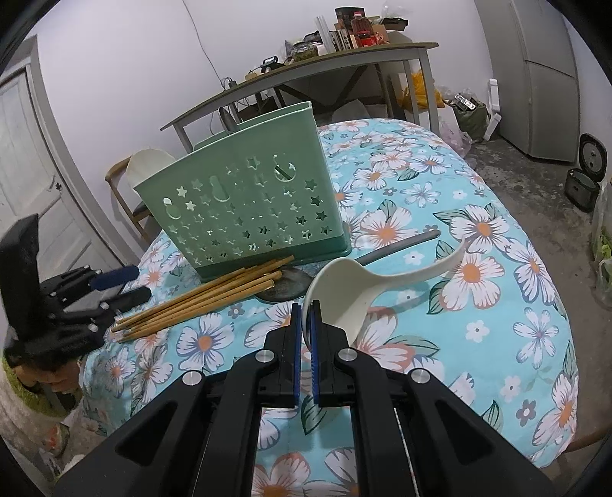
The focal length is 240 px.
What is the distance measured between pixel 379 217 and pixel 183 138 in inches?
44.77

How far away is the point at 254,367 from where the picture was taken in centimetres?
7.3

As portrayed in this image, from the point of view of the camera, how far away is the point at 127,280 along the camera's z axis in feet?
0.681

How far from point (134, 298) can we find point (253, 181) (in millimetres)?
156

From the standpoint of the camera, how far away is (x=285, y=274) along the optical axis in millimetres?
234

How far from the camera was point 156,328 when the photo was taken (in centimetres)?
22.7

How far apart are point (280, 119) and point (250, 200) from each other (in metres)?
0.078

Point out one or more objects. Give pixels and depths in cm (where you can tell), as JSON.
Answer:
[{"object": "floral tablecloth", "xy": [478, 306], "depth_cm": 13.7}, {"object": "grey fridge", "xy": [543, 77]}, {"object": "long grey table", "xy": [306, 73], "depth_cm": 65.1}, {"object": "green perforated utensil holder", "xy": [253, 214], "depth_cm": 21.4}, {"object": "rice cooker", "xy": [585, 180]}, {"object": "metal spoon", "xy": [291, 287], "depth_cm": 21.9}]

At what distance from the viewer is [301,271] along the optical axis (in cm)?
23.1

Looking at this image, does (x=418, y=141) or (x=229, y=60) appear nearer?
(x=418, y=141)

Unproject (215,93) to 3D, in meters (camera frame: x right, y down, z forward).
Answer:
(-0.862, -1.571, 1.810)

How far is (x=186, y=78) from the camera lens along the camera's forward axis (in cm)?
145.6

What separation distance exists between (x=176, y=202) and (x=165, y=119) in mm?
1764

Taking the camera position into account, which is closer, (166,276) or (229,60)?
(166,276)

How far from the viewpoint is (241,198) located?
0.666ft

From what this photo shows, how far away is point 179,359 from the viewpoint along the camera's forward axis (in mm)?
188

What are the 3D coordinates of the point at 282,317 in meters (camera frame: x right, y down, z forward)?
(-0.018, 0.055, 0.196)

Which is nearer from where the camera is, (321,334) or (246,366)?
(246,366)
